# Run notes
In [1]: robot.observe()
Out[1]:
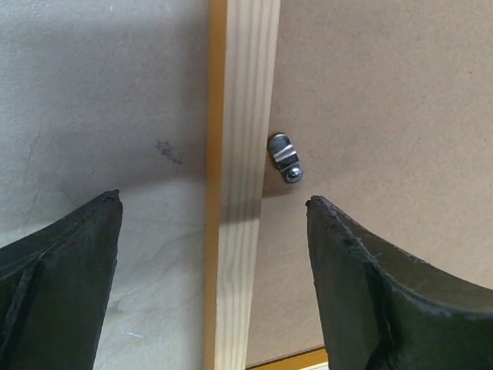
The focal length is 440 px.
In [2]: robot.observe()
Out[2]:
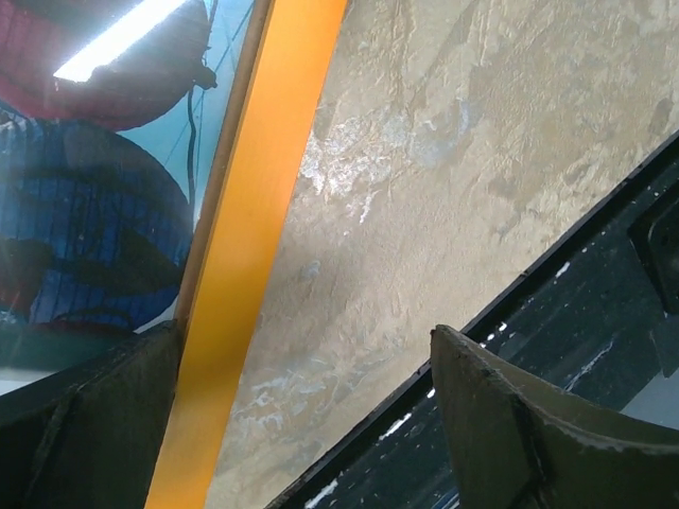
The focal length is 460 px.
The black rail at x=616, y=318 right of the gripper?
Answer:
Yes
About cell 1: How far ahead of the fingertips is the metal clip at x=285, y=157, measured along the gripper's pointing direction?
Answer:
The remaining forward travel before the fingers are even with the metal clip at x=285, y=157 is 1.9 centimeters.
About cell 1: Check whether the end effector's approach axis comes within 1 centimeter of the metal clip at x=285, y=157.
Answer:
No
